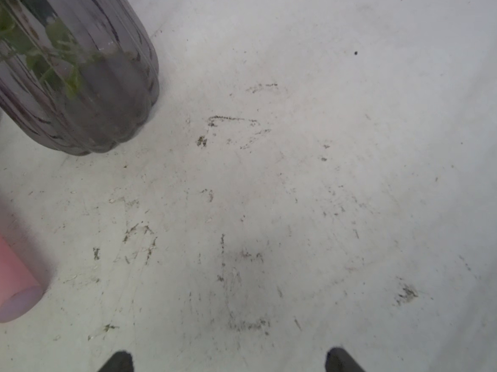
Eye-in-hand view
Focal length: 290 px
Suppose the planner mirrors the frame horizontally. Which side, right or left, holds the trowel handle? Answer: right
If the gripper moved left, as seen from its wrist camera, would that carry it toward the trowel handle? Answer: yes
